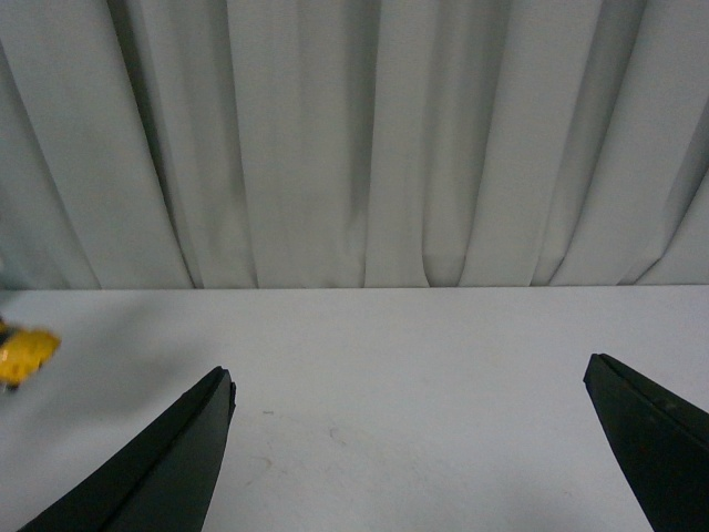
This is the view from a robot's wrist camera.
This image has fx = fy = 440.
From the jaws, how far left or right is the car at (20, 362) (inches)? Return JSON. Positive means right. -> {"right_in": -8.7}
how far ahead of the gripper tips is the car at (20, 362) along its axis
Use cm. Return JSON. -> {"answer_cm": 13.3}
